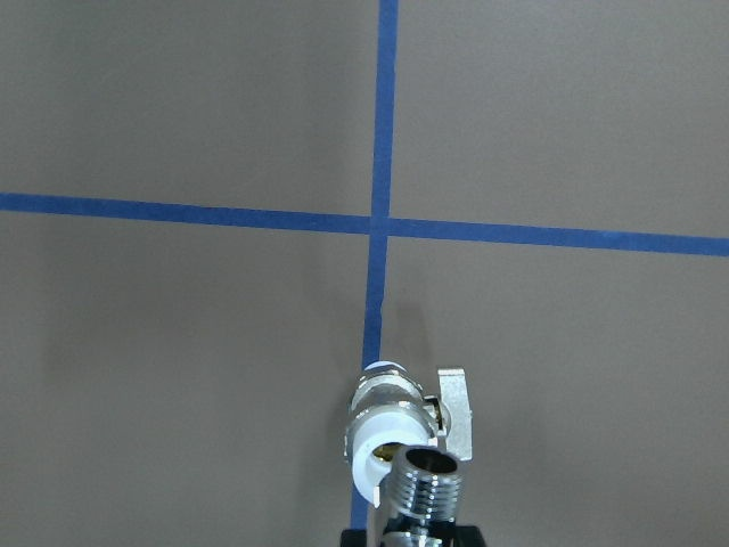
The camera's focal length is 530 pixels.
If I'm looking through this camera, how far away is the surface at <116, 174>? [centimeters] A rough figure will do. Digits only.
29

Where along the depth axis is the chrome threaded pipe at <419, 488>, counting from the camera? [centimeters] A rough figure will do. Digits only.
14

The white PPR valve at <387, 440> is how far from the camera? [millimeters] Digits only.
208

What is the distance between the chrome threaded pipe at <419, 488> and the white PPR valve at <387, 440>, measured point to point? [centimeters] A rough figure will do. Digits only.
7

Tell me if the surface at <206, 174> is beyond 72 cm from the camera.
No.

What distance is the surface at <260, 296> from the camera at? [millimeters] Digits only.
300

